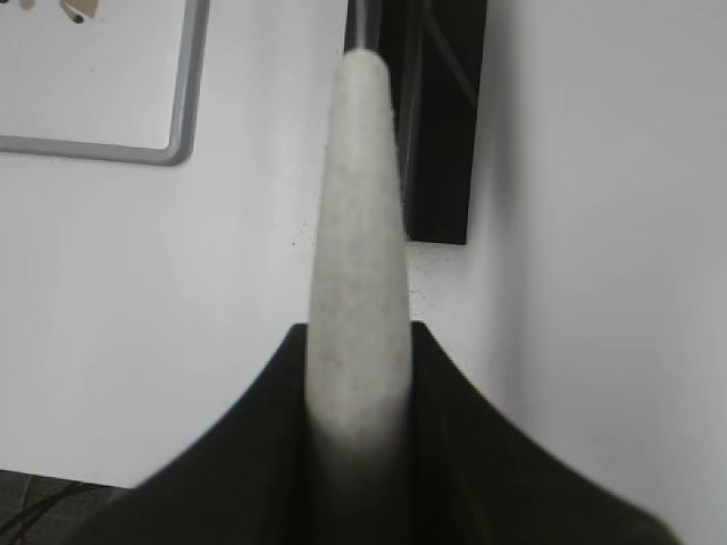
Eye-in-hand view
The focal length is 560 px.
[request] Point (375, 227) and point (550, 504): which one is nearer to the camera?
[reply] point (550, 504)
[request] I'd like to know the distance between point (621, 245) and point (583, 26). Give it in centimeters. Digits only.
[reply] 12.2
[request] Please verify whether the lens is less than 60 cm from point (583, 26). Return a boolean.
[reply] True
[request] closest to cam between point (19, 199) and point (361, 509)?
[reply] point (361, 509)
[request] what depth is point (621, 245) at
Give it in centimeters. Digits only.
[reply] 30.3
